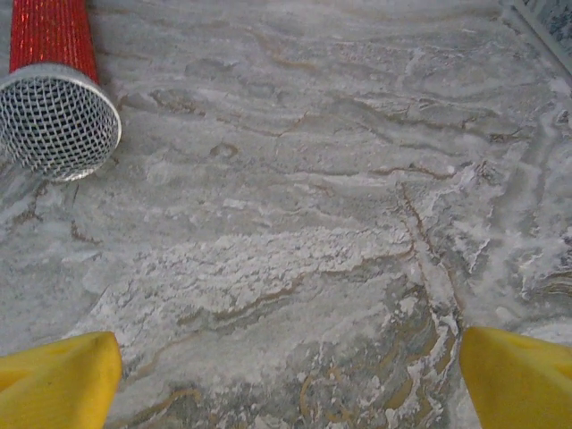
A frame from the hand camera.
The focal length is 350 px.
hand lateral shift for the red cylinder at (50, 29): left: 12.3 centimetres
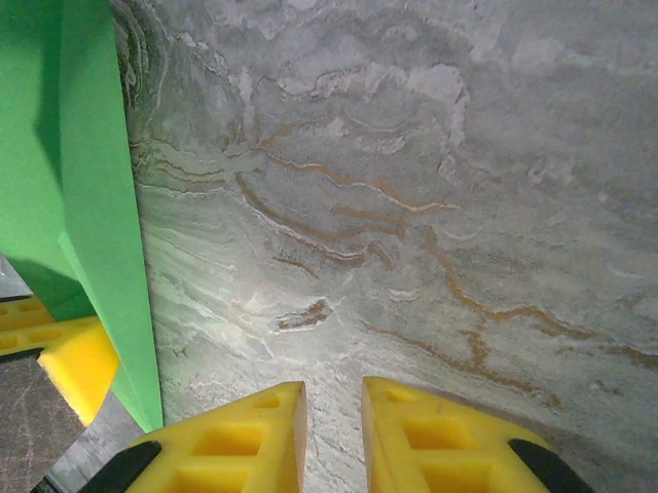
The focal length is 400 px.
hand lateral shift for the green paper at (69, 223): left: 9.1 centimetres
